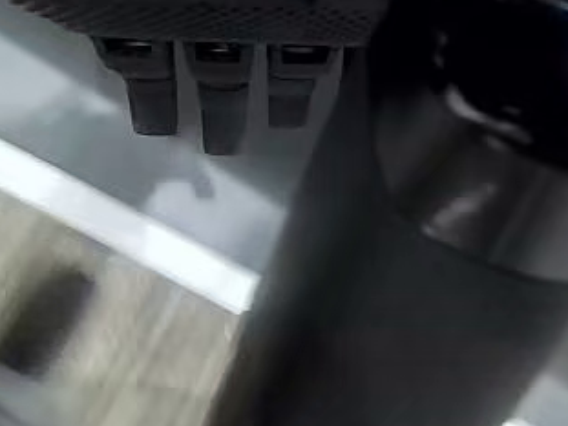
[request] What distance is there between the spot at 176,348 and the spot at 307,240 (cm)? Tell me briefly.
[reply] I'd say 55.3 cm.
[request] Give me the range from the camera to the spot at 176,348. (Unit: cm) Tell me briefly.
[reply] Depth: 59.0 cm.
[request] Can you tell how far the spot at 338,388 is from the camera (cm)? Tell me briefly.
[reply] Close to 6.9 cm.
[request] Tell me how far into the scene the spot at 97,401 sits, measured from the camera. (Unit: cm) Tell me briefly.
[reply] Its depth is about 55.7 cm.
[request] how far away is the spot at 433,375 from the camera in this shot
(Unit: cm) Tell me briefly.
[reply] Close to 6.4 cm.
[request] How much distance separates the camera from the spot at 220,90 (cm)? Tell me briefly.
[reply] I'd say 14.0 cm.
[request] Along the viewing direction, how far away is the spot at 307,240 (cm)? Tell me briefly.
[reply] It's roughly 6.6 cm from the lens.
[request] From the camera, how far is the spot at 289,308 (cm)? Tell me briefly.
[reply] Depth: 7.0 cm.
